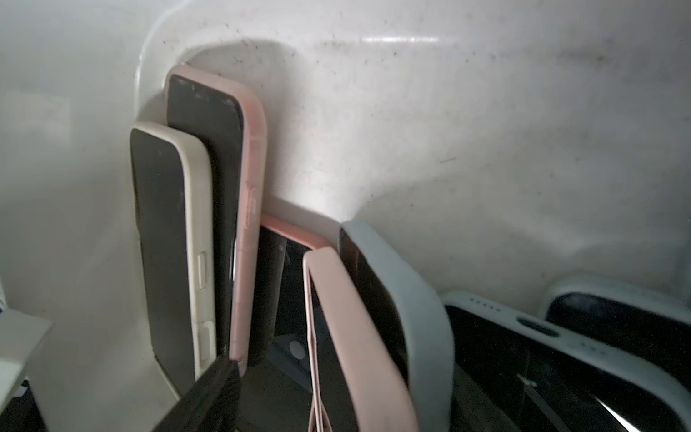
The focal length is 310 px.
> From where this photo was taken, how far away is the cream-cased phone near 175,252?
About 0.16 meters.
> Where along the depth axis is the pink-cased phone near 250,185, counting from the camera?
About 0.13 meters.
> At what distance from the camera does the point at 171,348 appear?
About 0.19 meters.
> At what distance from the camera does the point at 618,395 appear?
About 0.08 meters.
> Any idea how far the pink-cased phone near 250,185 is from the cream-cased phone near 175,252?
About 0.06 meters.
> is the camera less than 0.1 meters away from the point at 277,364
Nope.
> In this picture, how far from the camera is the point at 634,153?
About 0.09 meters.
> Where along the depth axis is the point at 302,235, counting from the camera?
About 0.15 meters.
